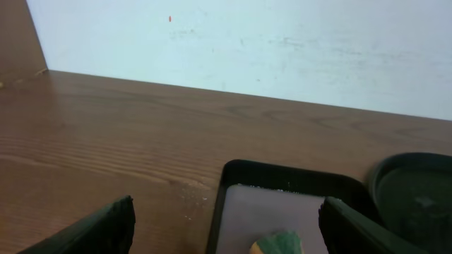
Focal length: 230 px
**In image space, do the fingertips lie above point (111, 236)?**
Yes.

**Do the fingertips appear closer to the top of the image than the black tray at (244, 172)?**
No.

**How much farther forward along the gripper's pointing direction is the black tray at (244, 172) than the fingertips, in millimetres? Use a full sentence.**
The black tray at (244, 172) lies ahead of the gripper tips, along the gripper axis, by 184 mm.

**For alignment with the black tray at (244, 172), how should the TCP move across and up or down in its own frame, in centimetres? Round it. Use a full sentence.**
Aligning the claw with the black tray at (244, 172) in the tool frame takes 2 cm right and 12 cm down.

